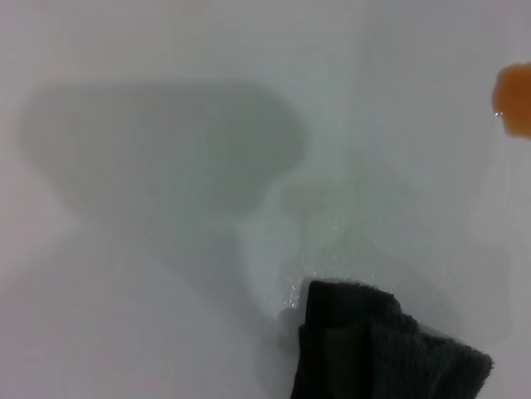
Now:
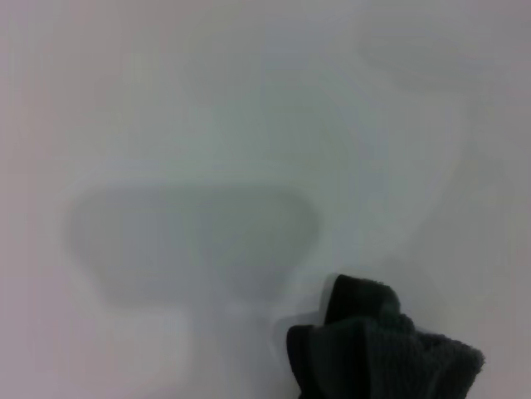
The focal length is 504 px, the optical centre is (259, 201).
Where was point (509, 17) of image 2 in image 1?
out of view
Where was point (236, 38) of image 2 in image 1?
out of view
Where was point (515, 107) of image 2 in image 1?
out of view
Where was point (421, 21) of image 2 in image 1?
out of view
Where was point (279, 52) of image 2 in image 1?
out of view
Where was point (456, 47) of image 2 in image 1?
out of view
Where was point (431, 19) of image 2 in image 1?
out of view
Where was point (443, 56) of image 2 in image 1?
out of view
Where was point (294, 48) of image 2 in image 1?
out of view
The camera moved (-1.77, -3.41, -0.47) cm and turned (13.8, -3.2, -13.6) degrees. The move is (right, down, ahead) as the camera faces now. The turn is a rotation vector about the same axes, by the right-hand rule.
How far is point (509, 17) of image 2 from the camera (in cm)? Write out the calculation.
Same point in image 1: out of view, so can't triangulate
Depth by eye ≈ 26.1 cm
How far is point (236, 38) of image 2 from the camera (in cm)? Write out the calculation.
Same point in image 1: out of view, so can't triangulate
Depth by eye ≈ 24.7 cm
